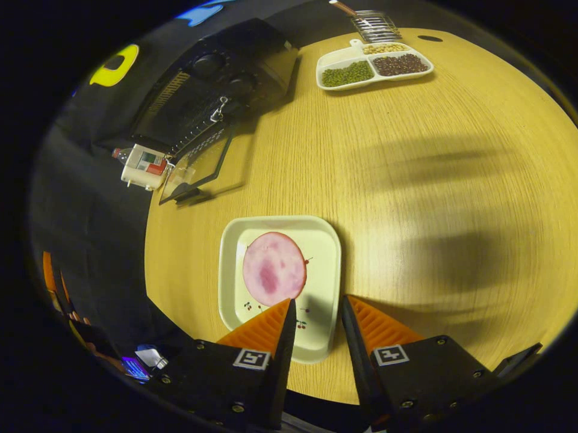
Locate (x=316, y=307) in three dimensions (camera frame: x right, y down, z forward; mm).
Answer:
(21, 85, 143)

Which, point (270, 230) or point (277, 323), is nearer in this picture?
point (277, 323)

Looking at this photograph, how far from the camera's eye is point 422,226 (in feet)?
0.361

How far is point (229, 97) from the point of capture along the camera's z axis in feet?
0.726

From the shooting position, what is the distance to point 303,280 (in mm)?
155

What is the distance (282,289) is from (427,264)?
4.86 inches

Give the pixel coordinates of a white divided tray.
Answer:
(374, 63)

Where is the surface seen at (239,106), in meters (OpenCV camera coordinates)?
(-0.079, -0.184, 0.235)

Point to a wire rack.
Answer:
(372, 25)

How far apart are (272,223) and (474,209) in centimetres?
17.1

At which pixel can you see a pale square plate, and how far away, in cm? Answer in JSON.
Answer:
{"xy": [325, 252], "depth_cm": 15.1}

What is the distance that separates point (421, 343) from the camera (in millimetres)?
53

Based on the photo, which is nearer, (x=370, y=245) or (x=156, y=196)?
(x=370, y=245)

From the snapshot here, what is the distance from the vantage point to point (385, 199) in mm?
132

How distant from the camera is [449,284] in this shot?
8.8 centimetres

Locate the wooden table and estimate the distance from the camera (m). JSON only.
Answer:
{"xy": [439, 180], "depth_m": 0.107}

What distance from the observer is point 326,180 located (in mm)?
169

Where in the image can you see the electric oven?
(211,83)

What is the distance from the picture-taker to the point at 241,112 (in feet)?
0.802

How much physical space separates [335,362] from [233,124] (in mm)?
339

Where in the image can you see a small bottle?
(123, 156)

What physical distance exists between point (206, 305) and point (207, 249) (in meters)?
0.100

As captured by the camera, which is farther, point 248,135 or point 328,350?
point 248,135
